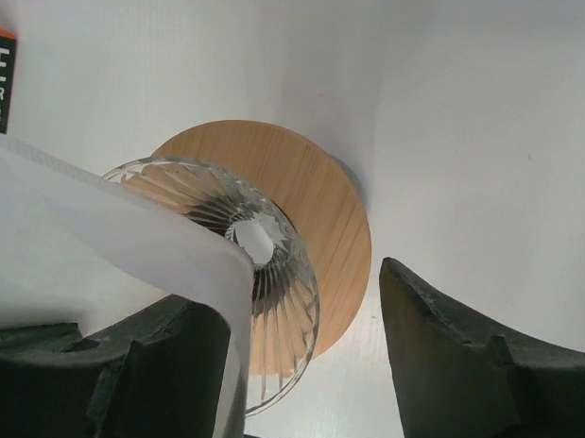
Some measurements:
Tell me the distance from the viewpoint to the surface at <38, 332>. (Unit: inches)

About 4.9 in from the camera.

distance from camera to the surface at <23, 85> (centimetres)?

That's 36.5 cm.

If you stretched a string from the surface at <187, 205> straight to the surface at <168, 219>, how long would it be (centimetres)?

7.2 cm

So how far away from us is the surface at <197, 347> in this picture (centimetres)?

9.6 cm from the camera.

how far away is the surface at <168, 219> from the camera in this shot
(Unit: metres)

Estimated at 0.115 m.

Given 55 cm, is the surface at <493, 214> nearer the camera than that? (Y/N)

Y

